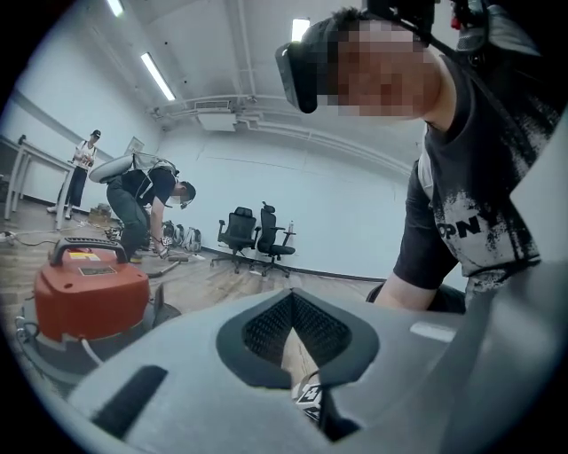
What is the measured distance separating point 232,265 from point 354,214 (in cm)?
265.8

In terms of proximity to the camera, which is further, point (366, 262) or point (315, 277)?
point (366, 262)

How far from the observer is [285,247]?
2.207m

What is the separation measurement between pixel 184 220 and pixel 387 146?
5437 mm

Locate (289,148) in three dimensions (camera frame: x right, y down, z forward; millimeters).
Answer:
(10, -1844, 2979)

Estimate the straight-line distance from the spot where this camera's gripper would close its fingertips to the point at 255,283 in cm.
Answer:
158.1

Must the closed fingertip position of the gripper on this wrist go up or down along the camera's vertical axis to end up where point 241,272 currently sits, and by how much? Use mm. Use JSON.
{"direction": "down", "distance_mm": 630}

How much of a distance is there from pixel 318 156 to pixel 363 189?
1.344 meters

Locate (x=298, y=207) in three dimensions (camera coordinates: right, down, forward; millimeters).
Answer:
(195, -365, 2760)

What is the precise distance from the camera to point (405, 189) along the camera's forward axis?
3.010 meters

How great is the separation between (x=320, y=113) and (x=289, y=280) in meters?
3.711

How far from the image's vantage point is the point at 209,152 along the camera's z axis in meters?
2.860

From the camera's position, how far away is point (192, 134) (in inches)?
114.61

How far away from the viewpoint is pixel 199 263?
1619 millimetres

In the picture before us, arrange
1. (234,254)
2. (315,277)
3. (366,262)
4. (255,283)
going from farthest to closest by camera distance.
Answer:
(366,262) > (315,277) > (234,254) > (255,283)

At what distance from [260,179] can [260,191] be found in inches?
11.68

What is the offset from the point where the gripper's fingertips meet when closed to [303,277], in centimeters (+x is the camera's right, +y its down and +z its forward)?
(23.7, 88.5, 216.6)

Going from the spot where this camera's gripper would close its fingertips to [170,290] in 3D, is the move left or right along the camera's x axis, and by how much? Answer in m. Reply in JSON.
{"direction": "left", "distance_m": 0.913}

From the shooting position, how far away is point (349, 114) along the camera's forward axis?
266.3 cm

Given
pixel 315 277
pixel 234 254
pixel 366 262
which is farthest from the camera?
pixel 366 262

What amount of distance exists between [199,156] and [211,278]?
3.172m

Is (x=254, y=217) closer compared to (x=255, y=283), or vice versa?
(x=255, y=283)

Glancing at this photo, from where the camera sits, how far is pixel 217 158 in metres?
2.844

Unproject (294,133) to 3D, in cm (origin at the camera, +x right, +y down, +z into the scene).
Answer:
(10.3, -195.2, 253.5)

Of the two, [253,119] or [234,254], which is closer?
[234,254]

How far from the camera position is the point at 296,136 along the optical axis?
8.471 ft

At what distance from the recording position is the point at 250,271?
1.905 meters
